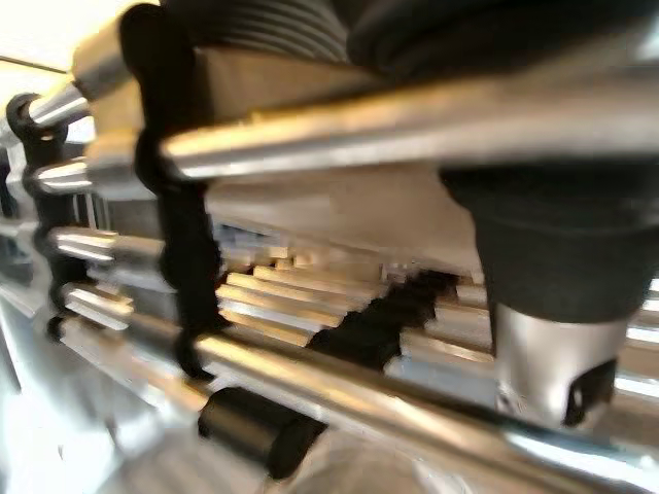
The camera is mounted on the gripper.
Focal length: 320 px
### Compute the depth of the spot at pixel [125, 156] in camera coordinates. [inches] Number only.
2.7

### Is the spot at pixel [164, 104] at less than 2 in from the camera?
Nope.

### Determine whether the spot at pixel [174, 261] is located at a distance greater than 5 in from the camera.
Nope.

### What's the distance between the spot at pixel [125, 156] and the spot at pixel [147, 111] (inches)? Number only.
0.4

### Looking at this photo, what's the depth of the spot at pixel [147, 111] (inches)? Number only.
2.7

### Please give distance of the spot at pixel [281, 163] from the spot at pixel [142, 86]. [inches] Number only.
1.4

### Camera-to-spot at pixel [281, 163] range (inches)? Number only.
2.4

